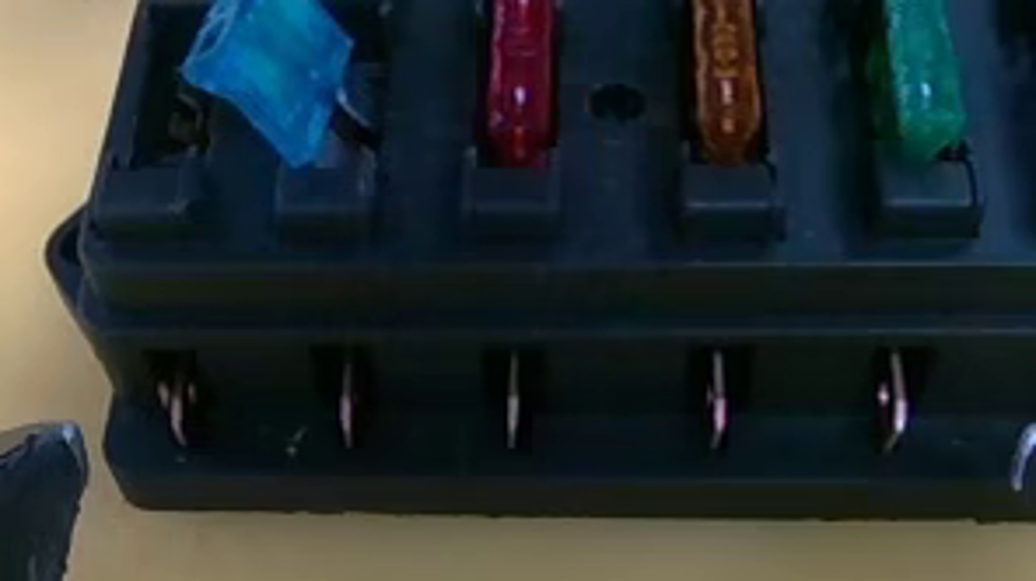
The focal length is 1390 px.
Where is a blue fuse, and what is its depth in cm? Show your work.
Pixel: (267, 50)
Edges: (209, 13), (346, 76)
Size in pixels = √((346 − 209)² + (76 − 13)²) = 151 px
Physical size ≈ 1.3 cm
Distance = focal length × physical size ÷ size in pixels = 1390 × 1.3 ÷ 151 = 12.0 cm
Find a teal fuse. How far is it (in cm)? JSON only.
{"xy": [915, 50], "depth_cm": 12.0}
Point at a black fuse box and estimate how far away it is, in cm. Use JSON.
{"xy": [635, 320], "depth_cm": 12.1}
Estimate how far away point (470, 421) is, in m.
0.132
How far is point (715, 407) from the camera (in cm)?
12.8
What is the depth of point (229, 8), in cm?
11.9
